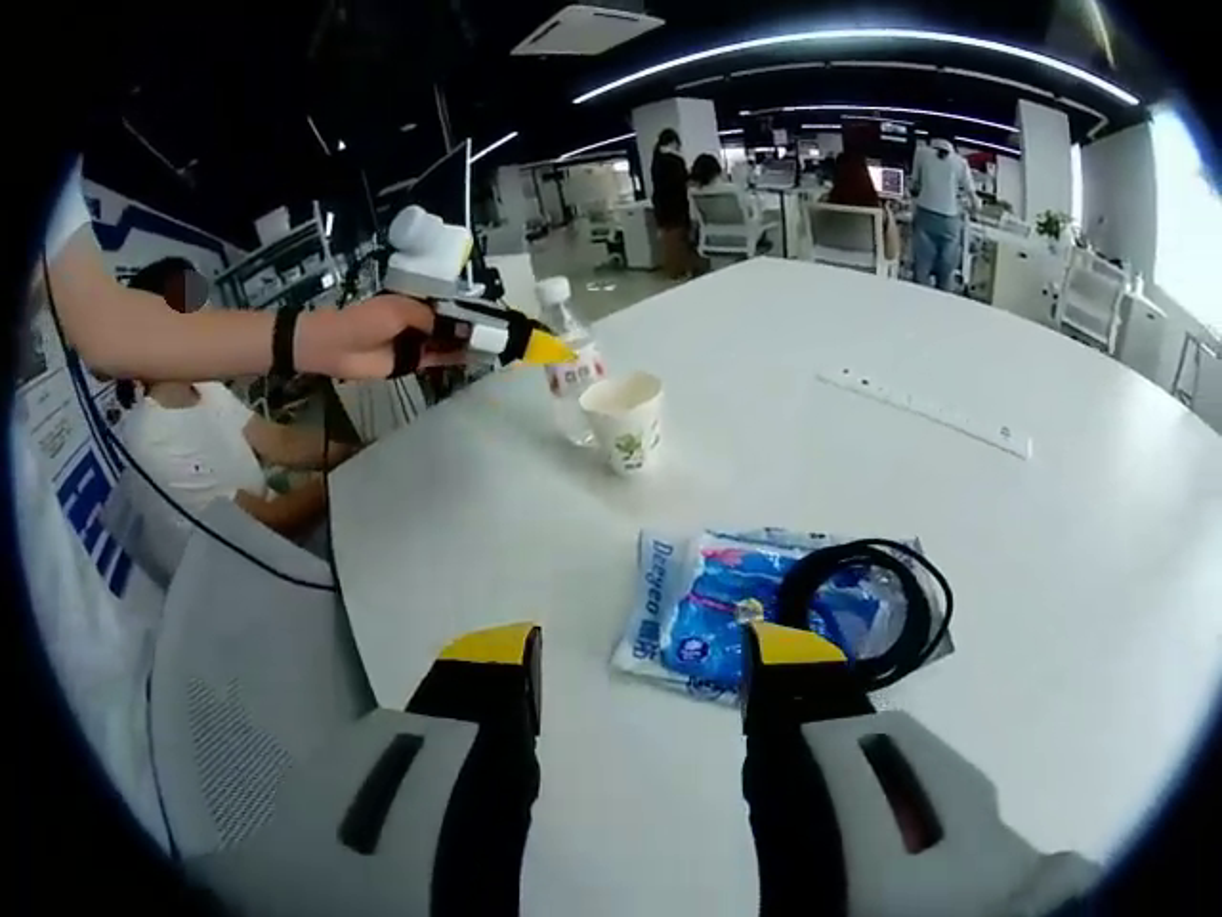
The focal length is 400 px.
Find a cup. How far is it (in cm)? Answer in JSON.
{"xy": [617, 419], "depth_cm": 32.9}
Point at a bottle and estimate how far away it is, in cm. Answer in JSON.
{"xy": [575, 377], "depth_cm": 37.3}
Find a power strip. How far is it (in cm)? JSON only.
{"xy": [875, 390], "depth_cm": 41.7}
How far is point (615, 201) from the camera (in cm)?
426.0
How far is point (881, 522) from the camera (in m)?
0.274
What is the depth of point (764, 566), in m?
0.244
